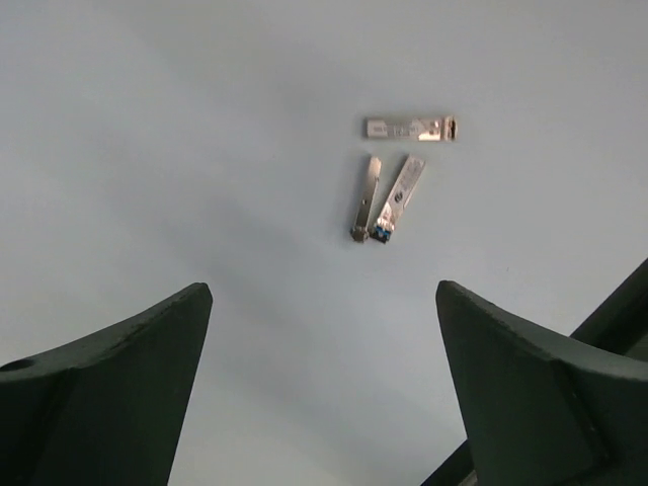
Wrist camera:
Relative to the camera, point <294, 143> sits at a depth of 25 cm.
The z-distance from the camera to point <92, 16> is 24 cm.
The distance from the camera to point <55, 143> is 27 cm.
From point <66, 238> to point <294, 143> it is 18 cm.
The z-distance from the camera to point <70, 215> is 28 cm.
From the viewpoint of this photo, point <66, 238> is 29 cm away.
